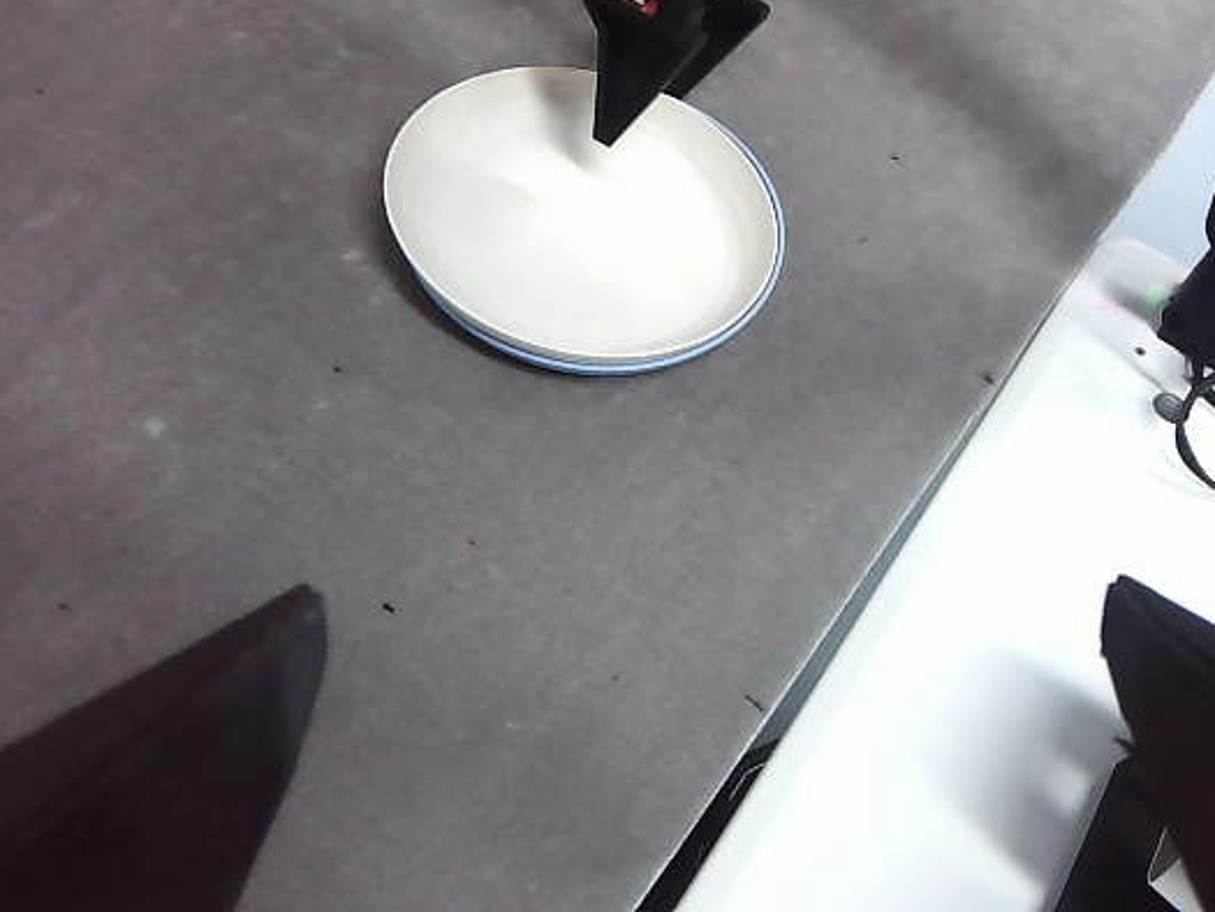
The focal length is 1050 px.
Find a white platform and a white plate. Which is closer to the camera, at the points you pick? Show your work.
White platform: at (936, 778), depth ≈ 44.2 cm
White plate: at (591, 258), depth ≈ 55.3 cm
Compare the depths: 44.2 < 55.3
Answer: white platform
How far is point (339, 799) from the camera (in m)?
0.398
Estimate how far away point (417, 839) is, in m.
0.396
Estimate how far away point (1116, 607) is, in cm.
11.7
